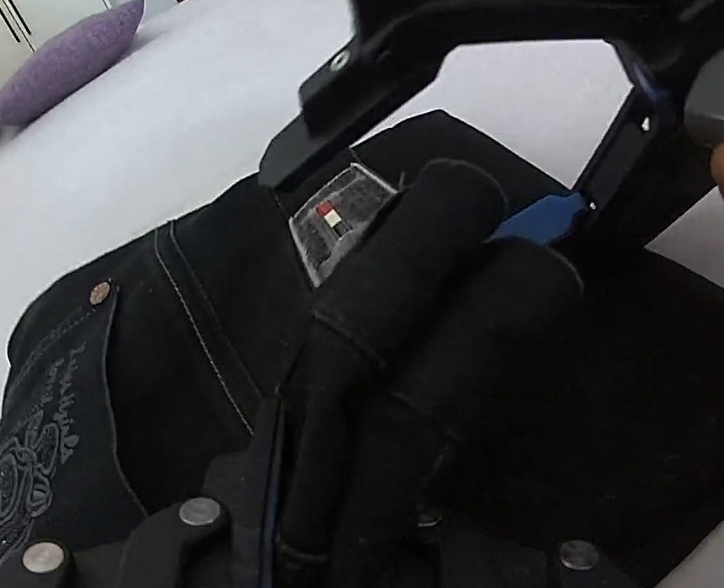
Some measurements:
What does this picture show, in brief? It shows a gripper held over dark clothing on a white surface, with a cushion in the background.
Between the spot at (494,79) and the purple cushion @ (72,66), what's the distance? Answer in centimeters. Best guess: 94.5cm.
Say the depth of the purple cushion @ (72,66). Answer in centimeters. 87.8cm.
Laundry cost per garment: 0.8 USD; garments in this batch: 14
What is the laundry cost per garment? The laundry cost is 0.8 USD per garment.
Guess how far the spot at (17,44) is from the lens. Answer in centimeters. About 179.7cm.
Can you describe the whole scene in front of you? Dark clothing, with stitched seams, a metal rivet and some embroidery, lies on a white surface. My black gripper, which has a blue part, reaches over it. A purple cushion sits in the background at the upper left.
